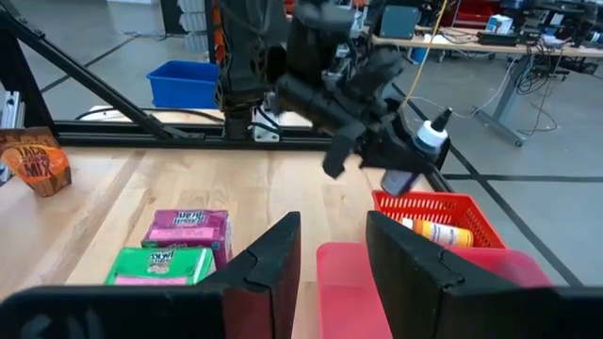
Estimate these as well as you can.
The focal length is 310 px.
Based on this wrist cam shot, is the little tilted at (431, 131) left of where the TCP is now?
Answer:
no
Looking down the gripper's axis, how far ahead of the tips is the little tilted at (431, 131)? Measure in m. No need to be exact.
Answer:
The little tilted at (431, 131): 0.23 metres.
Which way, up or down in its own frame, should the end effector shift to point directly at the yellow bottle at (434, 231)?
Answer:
Go down.
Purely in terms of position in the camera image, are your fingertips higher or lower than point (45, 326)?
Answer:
In the camera image, the fingertips appear higher than point (45, 326).
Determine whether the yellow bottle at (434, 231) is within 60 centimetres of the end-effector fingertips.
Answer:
yes
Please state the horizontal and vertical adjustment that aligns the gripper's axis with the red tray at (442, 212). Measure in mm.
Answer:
It's 199 millimetres right and 165 millimetres down in the gripper's frame.
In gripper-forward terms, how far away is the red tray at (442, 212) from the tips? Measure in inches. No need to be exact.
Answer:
That'd be 12 inches.
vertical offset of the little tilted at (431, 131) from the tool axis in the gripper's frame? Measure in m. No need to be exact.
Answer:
Move the gripper 0.02 metres down.
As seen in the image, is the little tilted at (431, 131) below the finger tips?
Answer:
No.
